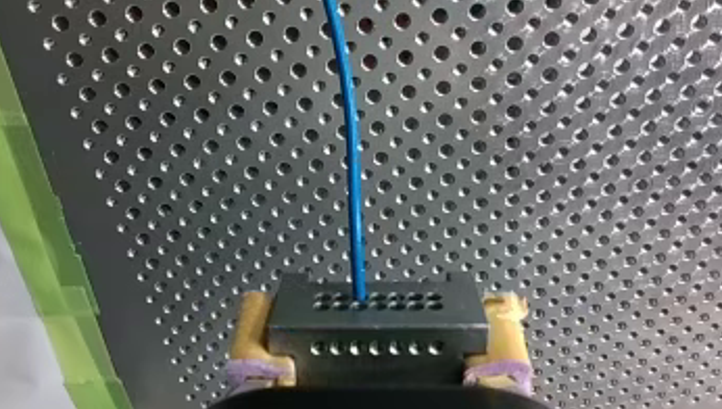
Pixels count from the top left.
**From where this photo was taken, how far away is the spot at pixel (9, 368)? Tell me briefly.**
475 millimeters or so.

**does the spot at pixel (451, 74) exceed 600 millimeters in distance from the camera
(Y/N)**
N.

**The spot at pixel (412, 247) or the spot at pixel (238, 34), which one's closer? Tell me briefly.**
The spot at pixel (238, 34), it seems.

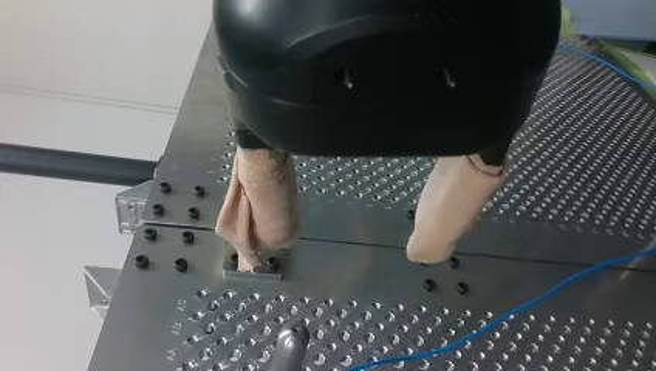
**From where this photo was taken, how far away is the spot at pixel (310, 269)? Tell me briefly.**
405 millimeters or so.

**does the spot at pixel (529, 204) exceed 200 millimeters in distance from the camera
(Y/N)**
Y.

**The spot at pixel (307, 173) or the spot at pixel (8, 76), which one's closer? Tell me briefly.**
The spot at pixel (307, 173), it seems.

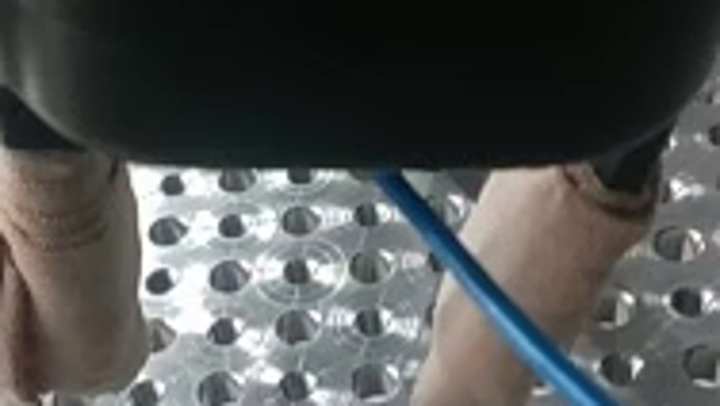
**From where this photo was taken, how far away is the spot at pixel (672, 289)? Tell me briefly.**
220 millimeters or so.

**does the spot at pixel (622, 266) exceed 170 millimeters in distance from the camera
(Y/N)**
Y.

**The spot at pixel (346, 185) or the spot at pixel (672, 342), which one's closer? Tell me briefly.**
The spot at pixel (672, 342), it seems.

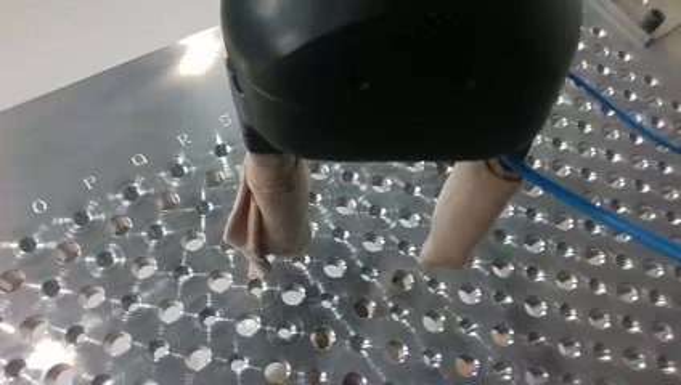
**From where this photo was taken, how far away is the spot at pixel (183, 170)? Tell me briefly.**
206 millimeters or so.

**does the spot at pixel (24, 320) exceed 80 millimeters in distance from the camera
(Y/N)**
Y.

